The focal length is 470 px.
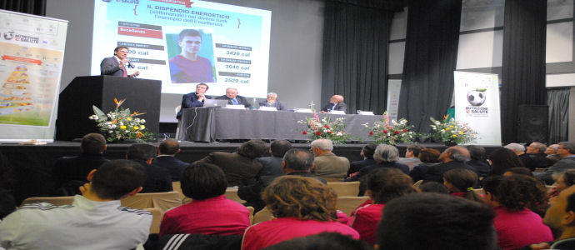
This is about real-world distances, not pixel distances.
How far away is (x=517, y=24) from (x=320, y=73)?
14.3 feet

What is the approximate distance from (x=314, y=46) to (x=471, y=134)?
442 centimetres

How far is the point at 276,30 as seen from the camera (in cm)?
1059

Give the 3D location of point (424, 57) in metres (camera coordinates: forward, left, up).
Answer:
(10.97, -3.19, 1.56)

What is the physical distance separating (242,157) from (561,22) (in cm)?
862

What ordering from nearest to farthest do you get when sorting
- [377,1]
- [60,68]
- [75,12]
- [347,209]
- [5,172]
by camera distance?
[5,172] < [347,209] < [60,68] < [75,12] < [377,1]

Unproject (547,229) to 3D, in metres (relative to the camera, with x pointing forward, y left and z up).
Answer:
(2.02, -1.11, -0.45)

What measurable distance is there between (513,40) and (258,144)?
7497 mm

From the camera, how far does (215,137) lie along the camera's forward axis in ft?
22.1

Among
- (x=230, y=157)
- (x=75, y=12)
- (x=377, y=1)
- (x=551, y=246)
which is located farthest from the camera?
(x=377, y=1)

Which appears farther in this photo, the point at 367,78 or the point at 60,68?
the point at 367,78

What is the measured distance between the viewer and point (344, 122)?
800 cm

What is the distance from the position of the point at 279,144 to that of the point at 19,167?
98.2 inches

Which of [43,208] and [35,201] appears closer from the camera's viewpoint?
[43,208]

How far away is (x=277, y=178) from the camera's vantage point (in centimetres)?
176

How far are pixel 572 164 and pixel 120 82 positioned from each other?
15.5ft

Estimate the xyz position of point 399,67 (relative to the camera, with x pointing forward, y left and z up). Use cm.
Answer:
(1204, -287, 148)

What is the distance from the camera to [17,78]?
14.6 ft

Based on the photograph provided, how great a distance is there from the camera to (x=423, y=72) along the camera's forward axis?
11.0m

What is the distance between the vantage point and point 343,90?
11.3 metres

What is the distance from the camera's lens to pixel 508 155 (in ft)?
13.3

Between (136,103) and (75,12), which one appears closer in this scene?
(136,103)

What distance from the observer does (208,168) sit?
6.77 feet
